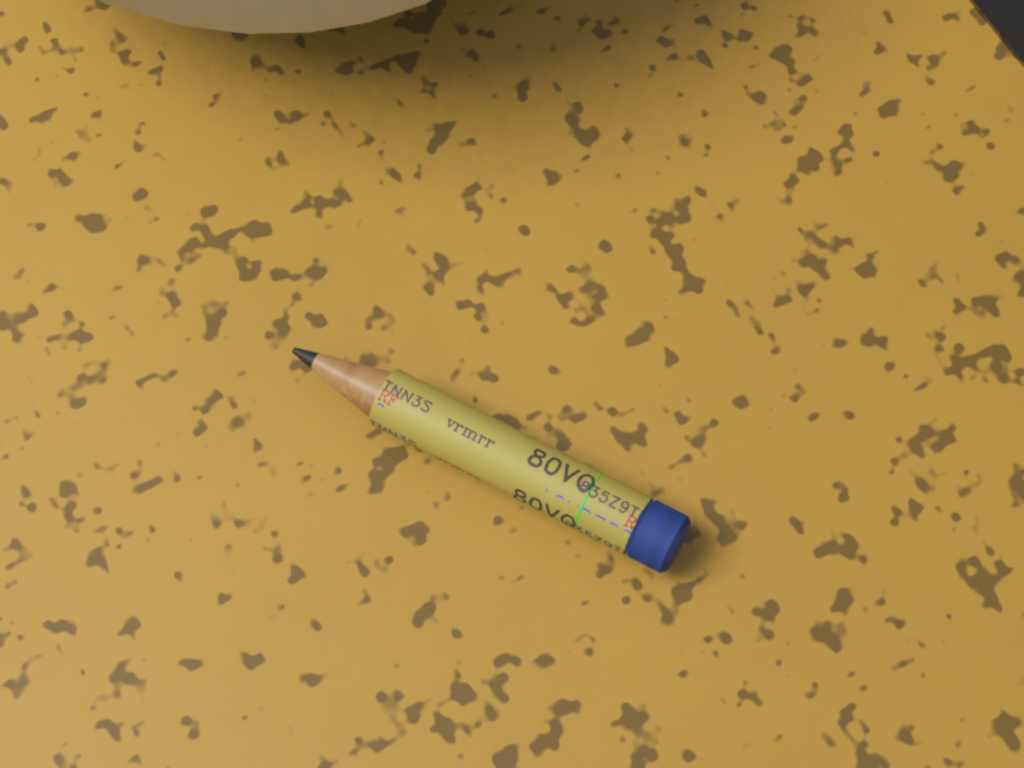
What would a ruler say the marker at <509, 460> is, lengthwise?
10.0 cm
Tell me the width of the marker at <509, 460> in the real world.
1.4 cm
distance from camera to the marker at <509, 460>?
46.4 cm
